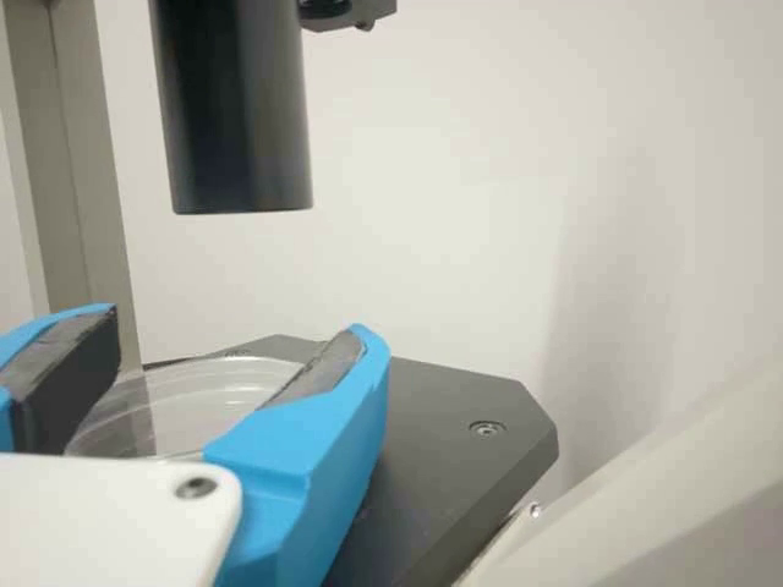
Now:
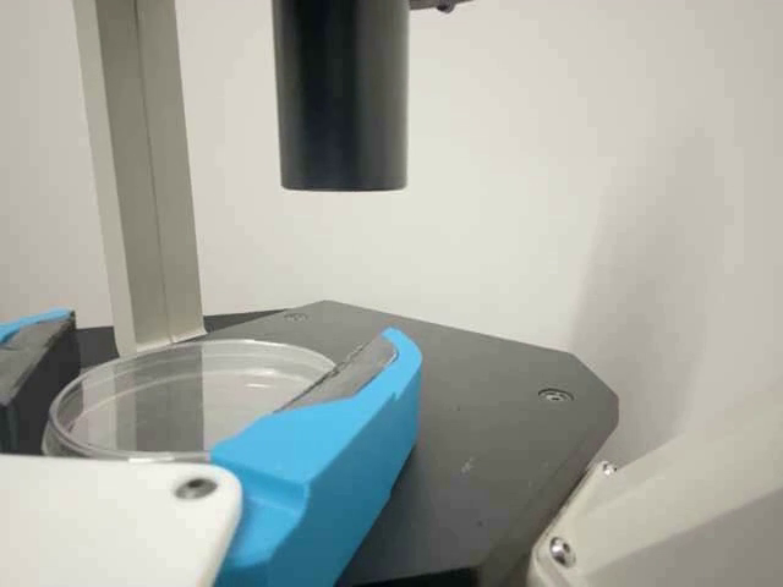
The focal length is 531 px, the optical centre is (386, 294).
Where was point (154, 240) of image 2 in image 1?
[83, 270]
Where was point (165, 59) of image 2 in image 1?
[93, 83]
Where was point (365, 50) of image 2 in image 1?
[250, 61]
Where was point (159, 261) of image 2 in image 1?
[89, 292]
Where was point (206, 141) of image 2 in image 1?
hidden
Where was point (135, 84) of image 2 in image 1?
[58, 110]
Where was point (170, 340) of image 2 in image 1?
hidden
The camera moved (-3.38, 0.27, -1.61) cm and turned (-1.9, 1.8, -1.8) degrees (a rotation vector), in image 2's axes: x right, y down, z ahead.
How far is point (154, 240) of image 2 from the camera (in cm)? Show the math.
Match in image 1: (83, 270)
Lens distortion: small
Corrected for the turn = (83, 270) rotated by (1.9, -1.8, 1.8) degrees = (61, 242)
Shift in x = 61 - 154 = -93 px
Pixels from centre = 61 - 386 = -325 px
Depth = (focal length * move right - pixels from centre * move ahead) / shift = (531 * (-3.38) - (-325) * (-1.61)) / (-93) = (-1794.78 - 523.25) / (-93) = -2318.03 / (-93) = 24.9 cm
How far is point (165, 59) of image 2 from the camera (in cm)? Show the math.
Match in image 1: (93, 83)
Lens distortion: small
Corrected for the turn = (93, 83) rotated by (1.9, -1.8, 1.8) degrees = (74, 49)
Shift in x = 74 - 165 = -91 px
Pixels from centre = 74 - 386 = -312 px
Depth = (focal length * move right - pixels from centre * move ahead) / shift = (531 * (-3.38) - (-312) * (-1.61)) / (-91) = (-1794.78 - 502.32) / (-91) = -2297.1 / (-91) = 25.2 cm
